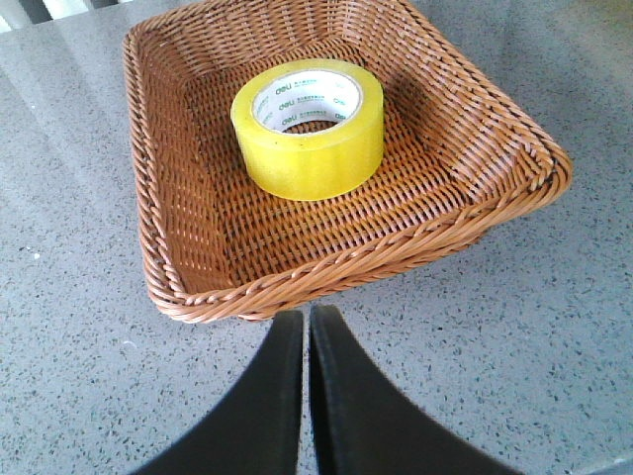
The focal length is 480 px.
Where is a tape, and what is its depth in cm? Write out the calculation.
Location: (323, 163)
Edges: (235, 130), (383, 130)
Apparent size = 383 - 235 = 148 px
Physical size: about 10.4 cm
Depth = focal length * physical size / apparent size = 480 * 10.4 / 148 = 33.7 cm
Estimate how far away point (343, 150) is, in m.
0.32
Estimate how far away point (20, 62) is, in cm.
57.6
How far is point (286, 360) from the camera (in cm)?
8.8
